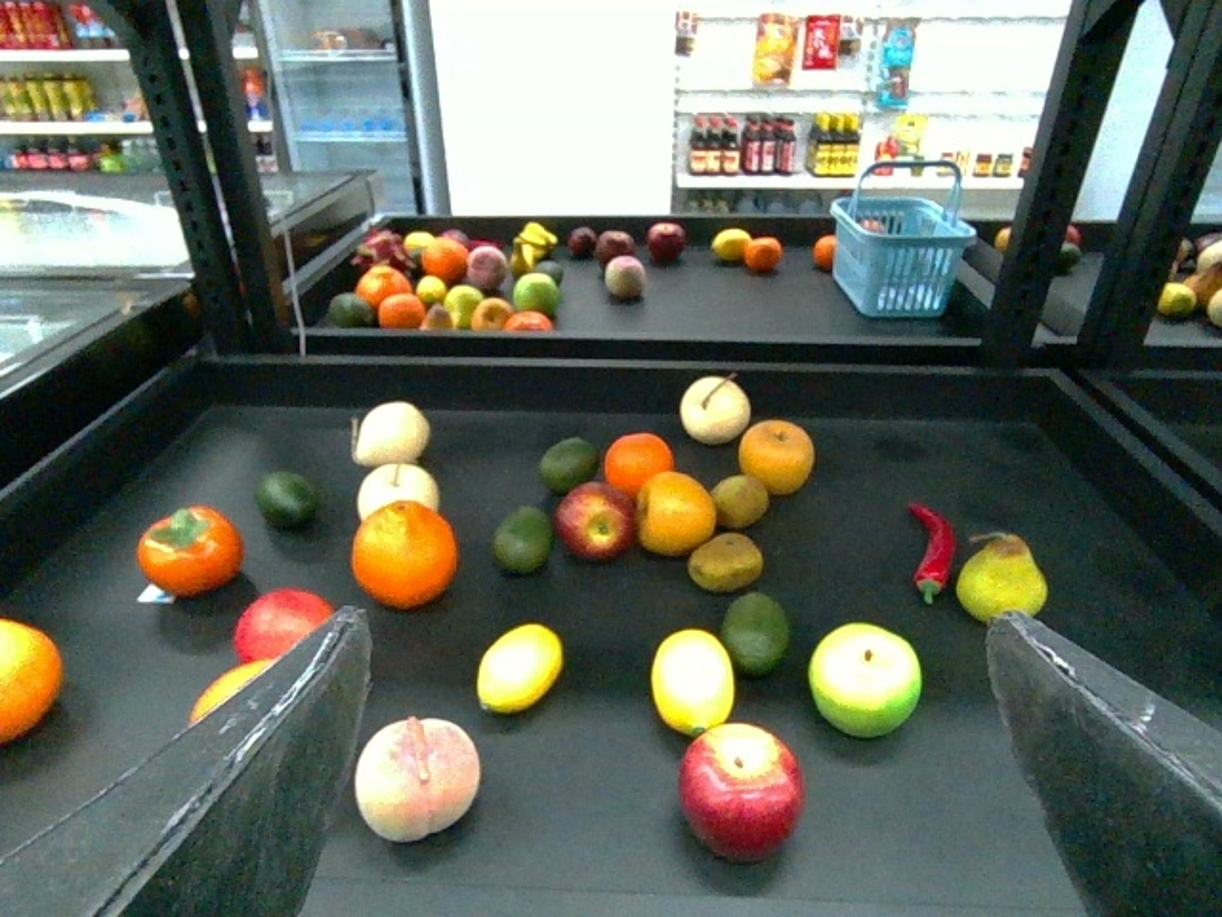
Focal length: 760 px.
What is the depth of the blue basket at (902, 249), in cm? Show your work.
Real span ≈ 24.8 cm
Edges: (837, 238), (974, 238)
Apparent span = 974 - 837 = 137 px
Depth = focal length * real span / apparent span = 760 * 24.8 / 137 = 137.6 cm
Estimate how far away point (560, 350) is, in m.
1.12
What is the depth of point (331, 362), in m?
1.03
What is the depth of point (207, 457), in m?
0.96
